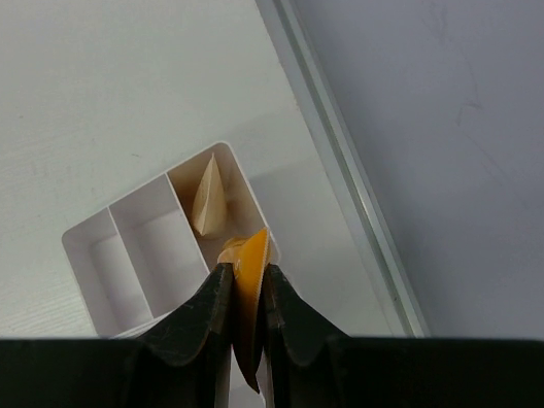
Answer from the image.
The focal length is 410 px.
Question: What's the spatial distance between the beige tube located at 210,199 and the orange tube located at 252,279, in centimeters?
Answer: 16.1 cm

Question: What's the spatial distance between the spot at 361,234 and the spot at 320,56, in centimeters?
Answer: 20.8 cm

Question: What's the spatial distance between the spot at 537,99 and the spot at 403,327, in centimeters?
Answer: 24.6 cm

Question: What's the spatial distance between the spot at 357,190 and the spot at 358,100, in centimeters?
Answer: 9.6 cm

